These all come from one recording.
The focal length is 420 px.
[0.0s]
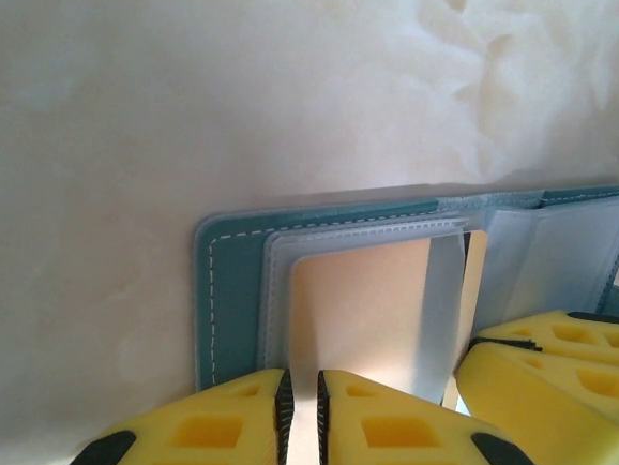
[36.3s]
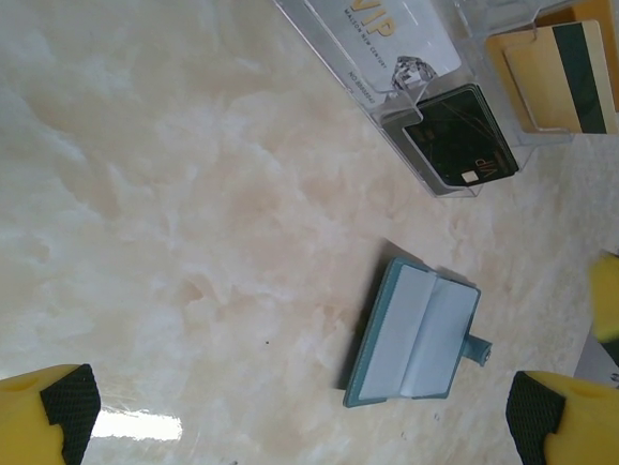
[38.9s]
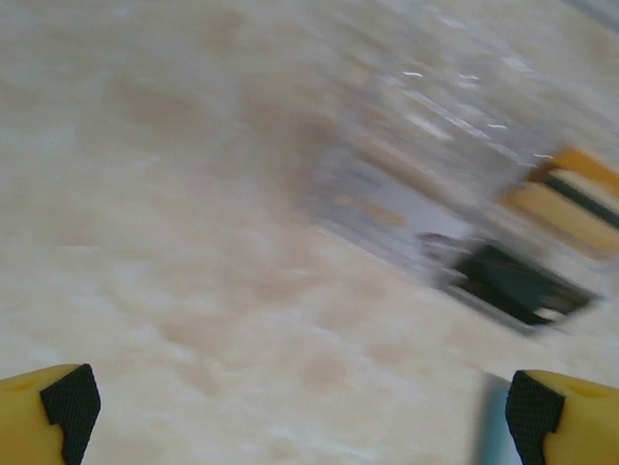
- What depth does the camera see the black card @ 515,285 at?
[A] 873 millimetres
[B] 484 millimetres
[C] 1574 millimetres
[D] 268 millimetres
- D
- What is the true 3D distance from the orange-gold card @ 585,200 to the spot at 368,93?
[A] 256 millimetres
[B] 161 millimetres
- B
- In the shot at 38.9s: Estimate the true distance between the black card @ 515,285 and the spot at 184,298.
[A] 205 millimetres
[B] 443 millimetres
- A
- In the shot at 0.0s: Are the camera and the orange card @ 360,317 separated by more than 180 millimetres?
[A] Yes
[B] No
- B
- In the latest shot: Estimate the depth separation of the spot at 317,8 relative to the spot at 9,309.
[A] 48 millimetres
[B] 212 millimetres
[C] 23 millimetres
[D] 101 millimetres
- D
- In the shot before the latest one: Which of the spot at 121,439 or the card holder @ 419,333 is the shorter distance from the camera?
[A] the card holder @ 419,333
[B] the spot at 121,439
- B
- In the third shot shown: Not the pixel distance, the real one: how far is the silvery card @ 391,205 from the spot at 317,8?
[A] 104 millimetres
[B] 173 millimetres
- B
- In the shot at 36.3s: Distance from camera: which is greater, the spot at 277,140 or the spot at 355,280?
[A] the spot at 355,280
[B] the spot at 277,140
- A
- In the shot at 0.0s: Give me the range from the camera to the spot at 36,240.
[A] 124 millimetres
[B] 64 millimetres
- B
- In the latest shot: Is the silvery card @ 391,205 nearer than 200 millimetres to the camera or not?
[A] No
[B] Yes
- A
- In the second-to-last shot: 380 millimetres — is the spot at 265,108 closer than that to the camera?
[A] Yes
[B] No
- A
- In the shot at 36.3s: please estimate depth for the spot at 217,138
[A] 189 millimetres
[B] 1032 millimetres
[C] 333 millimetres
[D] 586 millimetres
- A
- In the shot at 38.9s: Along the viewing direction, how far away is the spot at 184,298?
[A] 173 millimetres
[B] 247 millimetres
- B
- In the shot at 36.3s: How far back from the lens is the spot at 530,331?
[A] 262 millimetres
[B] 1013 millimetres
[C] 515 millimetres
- C
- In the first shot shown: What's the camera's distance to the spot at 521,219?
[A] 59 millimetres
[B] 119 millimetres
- B
